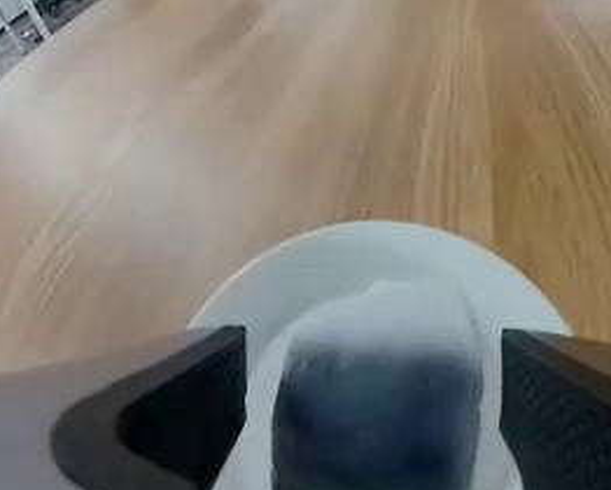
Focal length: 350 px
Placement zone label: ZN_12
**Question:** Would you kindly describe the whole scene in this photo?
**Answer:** A round white plate or dish sits on a light brown wooden surface with visible grain. A blurry object, dark blue below and whitish on top, is in front of it or on it, between two black gripper fingers. A small bit of the background shows in the top left corner.

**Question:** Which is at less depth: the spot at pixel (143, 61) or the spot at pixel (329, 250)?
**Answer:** The spot at pixel (329, 250).

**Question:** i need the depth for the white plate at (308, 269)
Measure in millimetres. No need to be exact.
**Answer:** 148 millimeters.

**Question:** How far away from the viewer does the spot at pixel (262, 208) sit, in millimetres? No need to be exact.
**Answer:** 184 millimeters.

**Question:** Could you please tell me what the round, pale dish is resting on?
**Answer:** A wooden surface

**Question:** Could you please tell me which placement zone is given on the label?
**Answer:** The placement zone given is ZN_12.

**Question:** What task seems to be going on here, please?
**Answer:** Possibly picking up or placing an object at a plate

